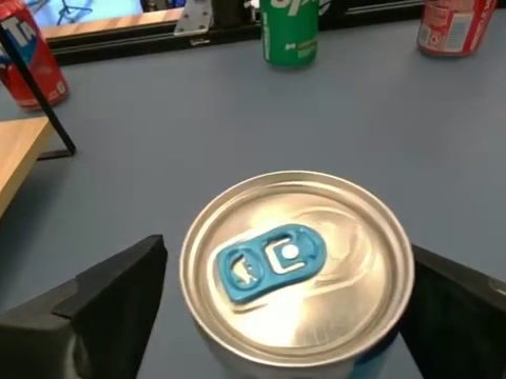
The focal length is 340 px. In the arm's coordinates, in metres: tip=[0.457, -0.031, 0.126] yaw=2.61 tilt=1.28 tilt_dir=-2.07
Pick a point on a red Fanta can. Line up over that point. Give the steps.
Red Fanta can: at (456, 19)
Going straight down, the gripper lands at: (270, 252)
Gap right in the image ≈ 0.215 m
Gap up in the image ≈ 0.309 m
Image right, in the arm's axes = (cos(yaw), sin(yaw)) = (cos(2.61), sin(2.61)) = (-0.862, 0.507)
Image up, in the arm's axes = (-sin(yaw), cos(yaw)) = (-0.507, -0.862)
Move = gap right * image right + gap up * image up = 0.215 * (-0.862, 0.507) + 0.309 * (-0.507, -0.862) = (-0.342, -0.157) m
Goal = tip + move = (0.457, -0.031) + (-0.342, -0.157) = (0.115, -0.188) m
Distance to move = sqrt((-0.342)^2 + (-0.157)^2) = 0.376 m
Lined up before the move (within 0.02 m)? 0.376 >= 0.02, so no
